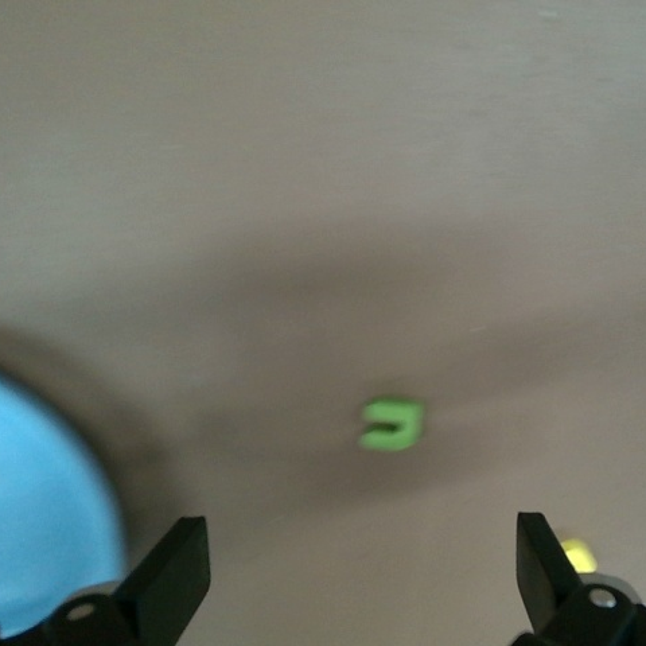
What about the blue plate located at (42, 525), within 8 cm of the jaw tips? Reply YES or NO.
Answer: NO.
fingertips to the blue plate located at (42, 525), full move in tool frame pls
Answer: 16.7 cm to the left; 4.4 cm down; 8.9 cm forward.
